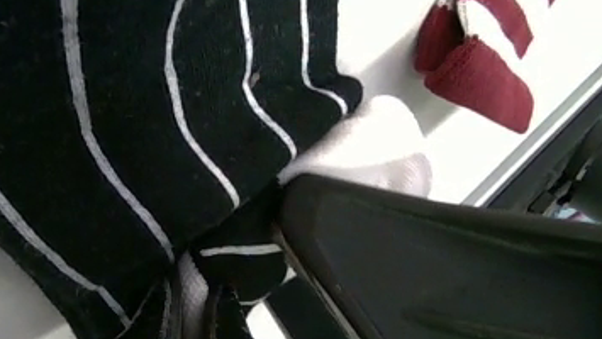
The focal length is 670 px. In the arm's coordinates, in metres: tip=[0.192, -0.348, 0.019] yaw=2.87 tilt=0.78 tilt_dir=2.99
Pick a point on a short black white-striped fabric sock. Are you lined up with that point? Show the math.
Short black white-striped fabric sock: at (68, 4)
Where the gripper would land, going straight down: (163, 259)
Error right in the image ≈ -0.018 m
Error up in the image ≈ 0.075 m
Image right, in the arm's axes = (cos(yaw), sin(yaw)) = (cos(2.87), sin(2.87)) = (-0.963, 0.268)
Image up, in the arm's axes = (-sin(yaw), cos(yaw)) = (-0.268, -0.963)
Move = error right * image right + error up * image up = -0.018 * (-0.963, 0.268) + 0.075 * (-0.268, -0.963) = (-0.003, -0.077) m
Target = tip + move = (0.192, -0.348) + (-0.003, -0.077) = (0.189, -0.425) m
Length of the move = sqrt((-0.003)^2 + (-0.077)^2) = 0.077 m
Lined up (within 0.02 m)? 0.077 >= 0.02, so no
